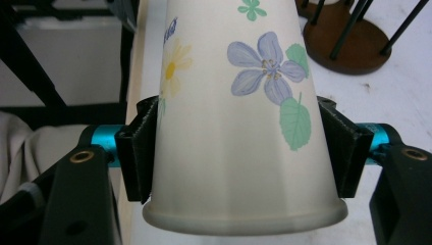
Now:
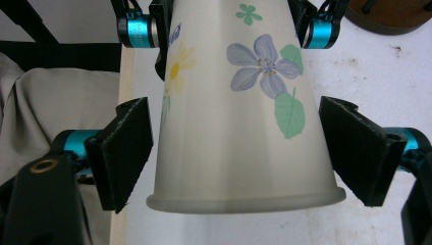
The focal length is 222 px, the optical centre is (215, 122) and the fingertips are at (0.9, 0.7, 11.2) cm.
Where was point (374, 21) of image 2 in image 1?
[342, 65]
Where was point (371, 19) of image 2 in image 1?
[339, 64]
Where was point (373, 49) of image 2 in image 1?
[346, 87]
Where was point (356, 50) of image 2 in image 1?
[331, 88]
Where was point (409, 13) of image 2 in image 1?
[368, 57]
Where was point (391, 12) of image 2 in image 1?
[354, 58]
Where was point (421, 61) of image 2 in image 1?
[389, 95]
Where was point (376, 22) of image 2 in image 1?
[343, 66]
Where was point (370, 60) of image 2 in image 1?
[345, 96]
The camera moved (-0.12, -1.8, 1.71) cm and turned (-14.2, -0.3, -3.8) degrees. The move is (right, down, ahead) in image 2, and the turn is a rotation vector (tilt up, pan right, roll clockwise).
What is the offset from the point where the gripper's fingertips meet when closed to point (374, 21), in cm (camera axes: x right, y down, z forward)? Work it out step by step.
Same point in image 1: (342, 65)
Lens distortion: small, but the shift is too small to rely on once the turn is undone
Depth by eye ≈ 21.4 cm
Right of the camera = (x − centre x) × depth ÷ focal length = (374 − 215) × 21.4 ÷ 222 = 15.3 cm
Down from the camera = (y − centre y) × depth ÷ focal length = (21 − 122) × 21.4 ÷ 222 = -9.7 cm
From the fingertips = (right, down, depth) − fingertips = (15.3, -9.7, 21.4) − (0.9, 0.7, 11.2) = (14.4, -10.4, 10.2) cm
Between the fingers? no
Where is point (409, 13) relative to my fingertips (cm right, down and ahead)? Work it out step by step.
Same point in image 1: (368, 57)
Lens distortion: small, but the shift is too small to rely on once the turn is undone
Depth by eye ≈ 21.7 cm
Right of the camera = (x − centre x) × depth ÷ focal length = (409 − 215) × 21.7 ÷ 222 = 19.0 cm
Down from the camera = (y − centre y) × depth ÷ focal length = (13 − 122) × 21.7 ÷ 222 = -10.7 cm
From the fingertips = (right, down, depth) − fingertips = (19.0, -10.7, 21.7) − (0.9, 0.7, 11.2) = (18.1, -11.4, 10.5) cm
Between the fingers? no
